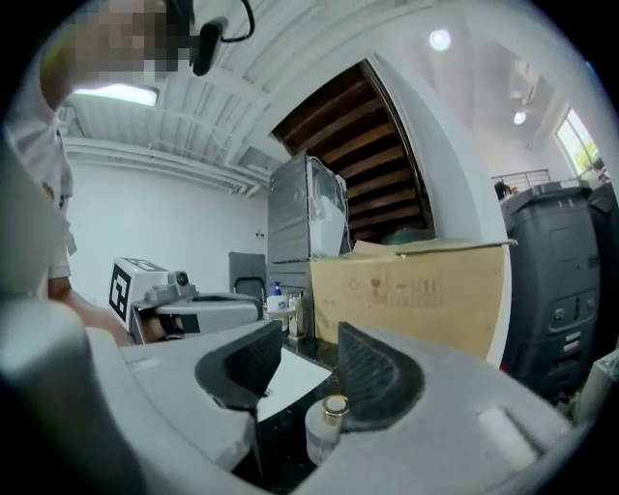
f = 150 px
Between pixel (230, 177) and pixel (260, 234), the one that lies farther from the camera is pixel (260, 234).
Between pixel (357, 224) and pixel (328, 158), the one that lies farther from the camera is pixel (357, 224).
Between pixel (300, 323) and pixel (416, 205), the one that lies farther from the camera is pixel (416, 205).
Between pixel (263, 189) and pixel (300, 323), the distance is 3.01 m.
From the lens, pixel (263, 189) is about 2.93 m away.
